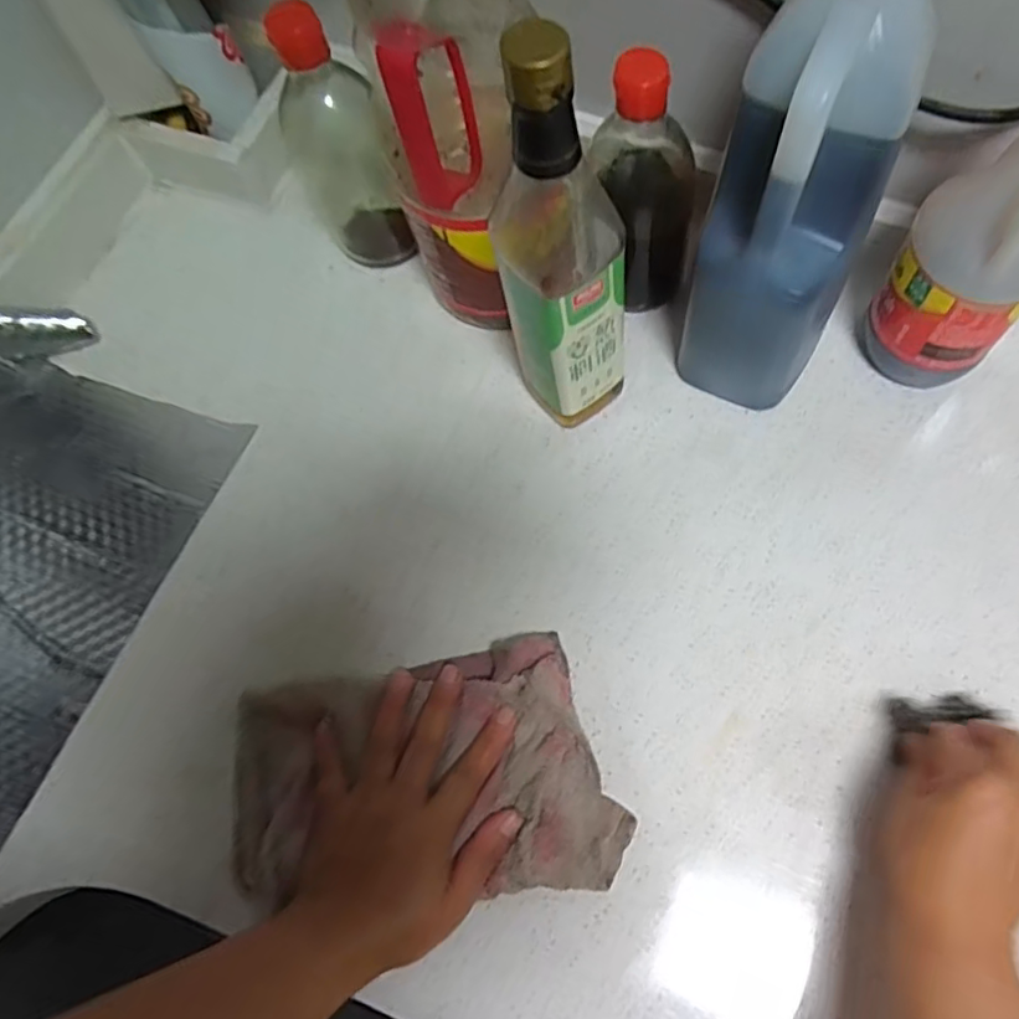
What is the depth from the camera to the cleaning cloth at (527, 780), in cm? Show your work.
Opposite edges: (233, 844), (637, 819)
Physical span parallel to the image plane: about 24.4 cm
Apparent span = sqrt((637 - 233)^2 + (844 - 819)^2) = 405 px
Focal length: about 700 px
Depth = focal length * physical span / apparent span = 700 * 24.4 / 405 = 42.2 cm
